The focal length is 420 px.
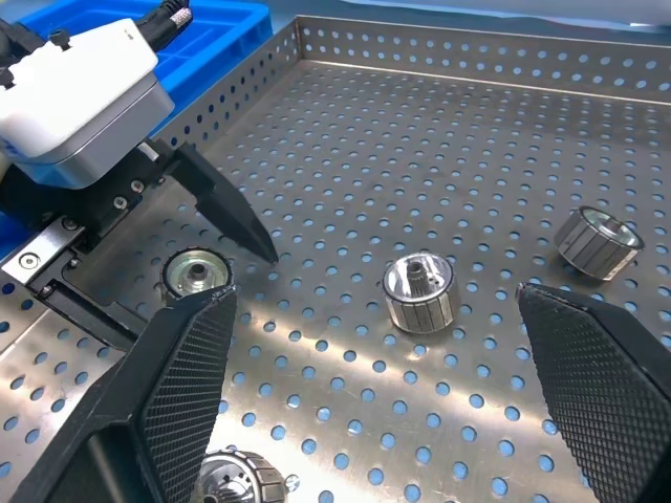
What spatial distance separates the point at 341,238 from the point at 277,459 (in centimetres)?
13.9

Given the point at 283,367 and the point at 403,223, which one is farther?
the point at 403,223

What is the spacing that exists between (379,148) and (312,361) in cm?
18.9

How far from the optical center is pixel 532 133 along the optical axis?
1.091 ft

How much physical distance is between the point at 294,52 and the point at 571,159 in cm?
28.9

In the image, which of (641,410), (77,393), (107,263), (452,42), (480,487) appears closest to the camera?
(641,410)

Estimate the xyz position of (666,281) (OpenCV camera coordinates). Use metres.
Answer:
(0.195, 0.018, 0.235)

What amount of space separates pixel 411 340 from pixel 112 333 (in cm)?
14.8

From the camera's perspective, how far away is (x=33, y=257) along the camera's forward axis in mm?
166

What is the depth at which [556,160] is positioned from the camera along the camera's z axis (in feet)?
1.013

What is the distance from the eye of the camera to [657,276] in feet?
0.778

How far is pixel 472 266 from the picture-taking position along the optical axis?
0.251 metres

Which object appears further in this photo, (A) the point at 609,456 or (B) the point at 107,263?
(B) the point at 107,263

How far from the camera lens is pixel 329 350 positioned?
222mm

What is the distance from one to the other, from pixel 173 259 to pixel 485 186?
8.54 inches

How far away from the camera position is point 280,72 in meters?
0.422

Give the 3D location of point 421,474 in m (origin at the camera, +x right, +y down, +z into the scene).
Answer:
(0.041, 0.098, 0.180)

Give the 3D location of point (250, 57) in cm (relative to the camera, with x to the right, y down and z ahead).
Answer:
(-7.0, -17.4, 37.1)

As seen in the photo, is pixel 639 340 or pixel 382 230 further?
pixel 382 230

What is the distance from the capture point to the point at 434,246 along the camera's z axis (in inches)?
10.38

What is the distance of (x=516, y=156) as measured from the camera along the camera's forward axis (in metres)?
0.315

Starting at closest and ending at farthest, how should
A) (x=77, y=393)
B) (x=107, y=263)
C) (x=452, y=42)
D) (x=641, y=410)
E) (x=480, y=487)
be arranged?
(x=641, y=410) < (x=480, y=487) < (x=77, y=393) < (x=107, y=263) < (x=452, y=42)

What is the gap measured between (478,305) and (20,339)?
0.267m
